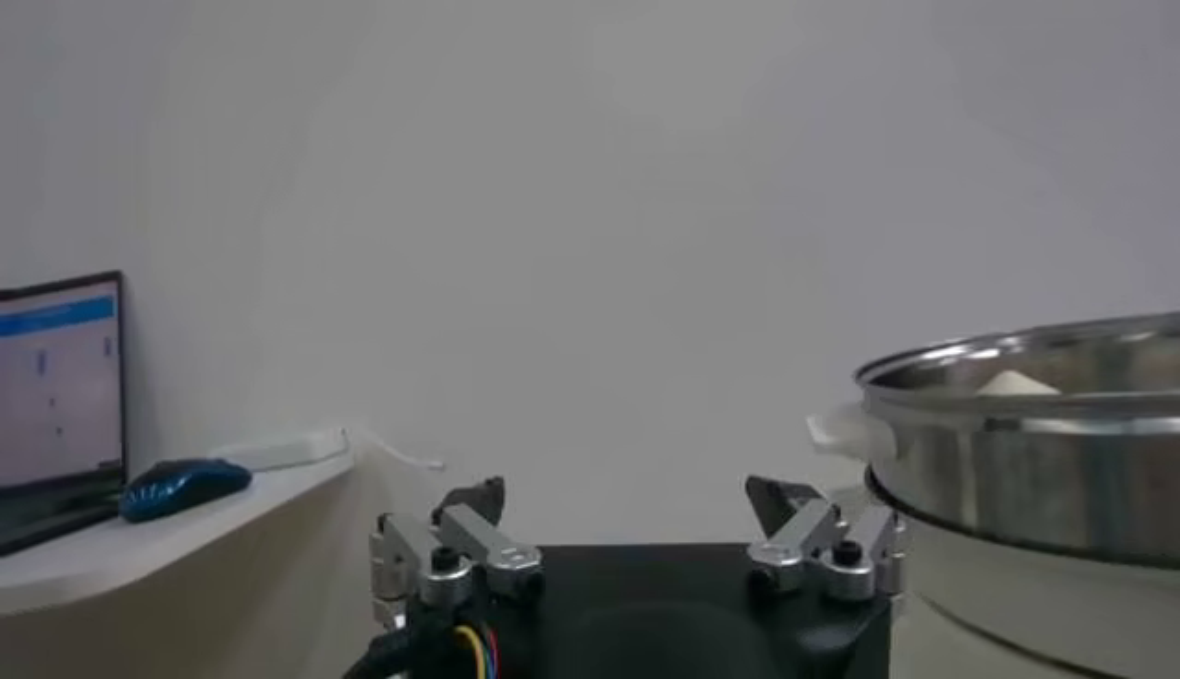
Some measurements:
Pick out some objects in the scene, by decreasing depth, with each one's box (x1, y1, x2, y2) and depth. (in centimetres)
black laptop: [0, 271, 127, 555], 66.0 cm
white power adapter: [208, 428, 348, 472], 62.6 cm
blue computer mouse: [120, 458, 253, 522], 46.1 cm
metal steamer pot: [809, 314, 1180, 568], 26.5 cm

